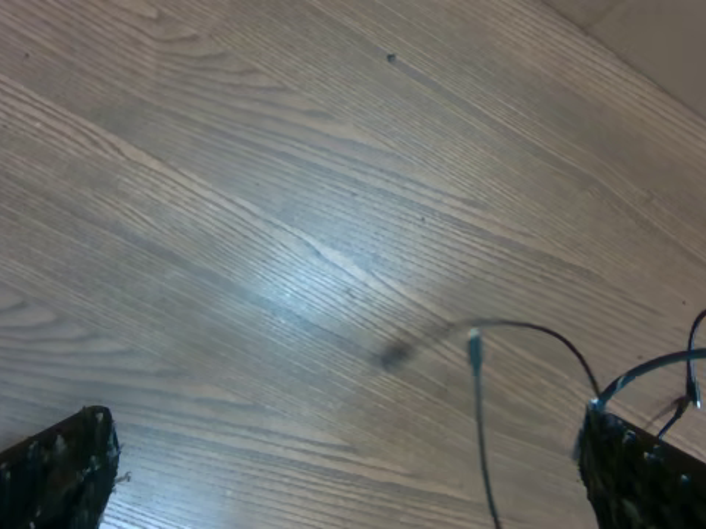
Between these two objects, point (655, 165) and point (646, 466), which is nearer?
point (646, 466)

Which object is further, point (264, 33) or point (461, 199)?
point (461, 199)

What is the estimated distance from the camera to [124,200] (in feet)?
1.40

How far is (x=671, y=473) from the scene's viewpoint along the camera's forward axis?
0.07 meters

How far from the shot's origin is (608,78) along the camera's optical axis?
0.57 meters

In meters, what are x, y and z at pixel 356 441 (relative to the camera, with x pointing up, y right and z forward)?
(-0.173, 0.004, 0.467)

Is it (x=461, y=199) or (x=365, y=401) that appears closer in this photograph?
(x=365, y=401)

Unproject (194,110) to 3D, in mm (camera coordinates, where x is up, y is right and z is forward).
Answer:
(143, -147, 445)

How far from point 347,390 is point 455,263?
171 millimetres

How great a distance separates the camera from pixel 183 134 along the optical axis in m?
0.44

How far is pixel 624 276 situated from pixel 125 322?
0.54 meters

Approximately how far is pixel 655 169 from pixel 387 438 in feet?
1.50

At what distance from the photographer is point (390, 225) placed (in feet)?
1.60

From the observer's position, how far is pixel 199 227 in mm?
441

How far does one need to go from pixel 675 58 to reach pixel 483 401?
45.3 centimetres

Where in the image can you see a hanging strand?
(480, 397)

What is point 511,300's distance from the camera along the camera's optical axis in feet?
1.70

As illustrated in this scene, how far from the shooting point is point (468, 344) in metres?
0.50
